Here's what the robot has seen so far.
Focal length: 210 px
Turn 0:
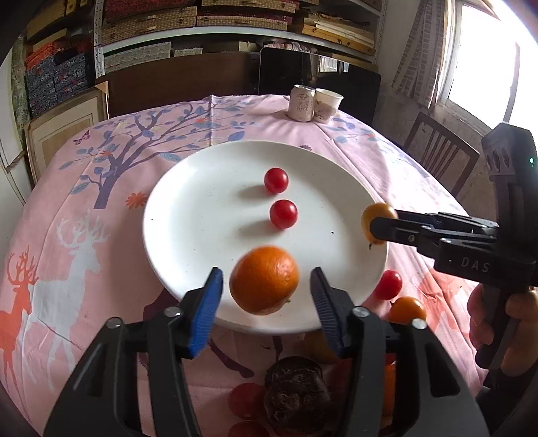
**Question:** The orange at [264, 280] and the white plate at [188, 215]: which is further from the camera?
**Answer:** The white plate.

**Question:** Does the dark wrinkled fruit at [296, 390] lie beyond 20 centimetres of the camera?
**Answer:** No.

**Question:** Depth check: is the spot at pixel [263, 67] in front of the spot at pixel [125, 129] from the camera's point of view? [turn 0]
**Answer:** No.

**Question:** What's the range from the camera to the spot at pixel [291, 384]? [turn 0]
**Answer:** 9.2 centimetres.

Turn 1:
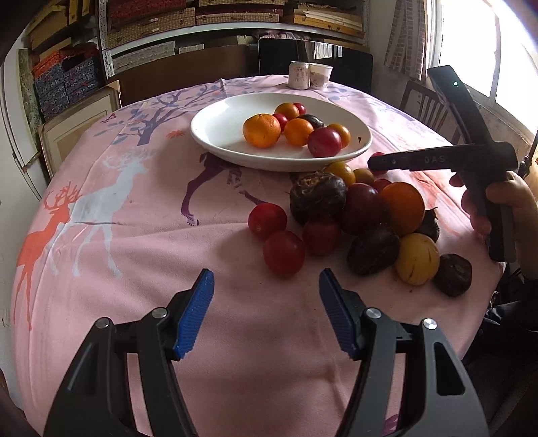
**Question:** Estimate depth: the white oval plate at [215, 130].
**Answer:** 27.8 centimetres.

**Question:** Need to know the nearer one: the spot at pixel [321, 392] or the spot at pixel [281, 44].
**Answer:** The spot at pixel [321, 392].

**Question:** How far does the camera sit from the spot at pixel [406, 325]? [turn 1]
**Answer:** 6.6 centimetres.

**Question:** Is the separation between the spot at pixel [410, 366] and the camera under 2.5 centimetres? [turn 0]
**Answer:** No.

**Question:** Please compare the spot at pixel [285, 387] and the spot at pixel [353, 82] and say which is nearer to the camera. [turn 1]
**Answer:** The spot at pixel [285, 387].

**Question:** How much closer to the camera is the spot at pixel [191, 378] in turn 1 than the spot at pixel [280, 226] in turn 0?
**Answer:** 12.3 centimetres.

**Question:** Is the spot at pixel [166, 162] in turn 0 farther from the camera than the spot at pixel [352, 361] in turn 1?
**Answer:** Yes.

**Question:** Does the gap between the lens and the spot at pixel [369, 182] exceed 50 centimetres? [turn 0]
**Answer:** No.

